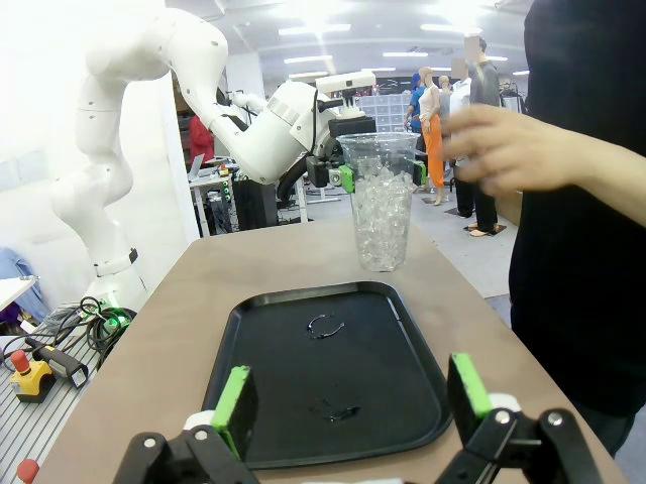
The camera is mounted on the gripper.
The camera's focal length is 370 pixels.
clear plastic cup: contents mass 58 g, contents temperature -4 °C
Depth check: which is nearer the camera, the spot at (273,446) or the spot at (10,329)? spot at (273,446)
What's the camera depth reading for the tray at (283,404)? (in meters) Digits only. 0.37
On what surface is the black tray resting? A brown tabletop.
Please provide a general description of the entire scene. A white robotic arm holds a clear plastic cup filled with clear pieces resembling ice above a table, with a black tray in the foreground. A person in dark clothing stands at the right with a hand extended near the cup, and gripper fingers with green pads are visible at the bottom. The background shows a bright indoor space with mannequins and various equipment.
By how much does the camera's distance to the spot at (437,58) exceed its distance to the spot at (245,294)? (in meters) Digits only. 4.63
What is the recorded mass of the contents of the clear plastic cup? The recorded mass of the cup's contents is 58 g.
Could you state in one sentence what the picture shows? The picture shows a robotic arm gripping a clear cup near a black tray on a table while a person stands alongside.
